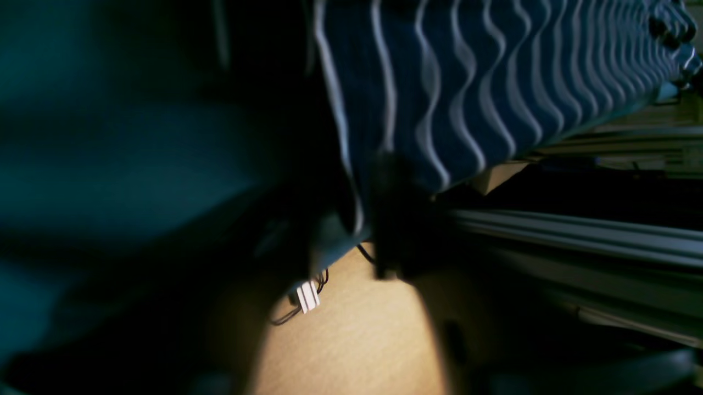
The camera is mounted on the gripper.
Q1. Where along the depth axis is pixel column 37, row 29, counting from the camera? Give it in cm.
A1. 6.4 cm.

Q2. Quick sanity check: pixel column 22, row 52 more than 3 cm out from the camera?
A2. Yes.

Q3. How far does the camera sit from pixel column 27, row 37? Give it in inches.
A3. 2.5 in.

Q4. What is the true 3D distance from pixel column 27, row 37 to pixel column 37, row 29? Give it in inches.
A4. 0.1 in.

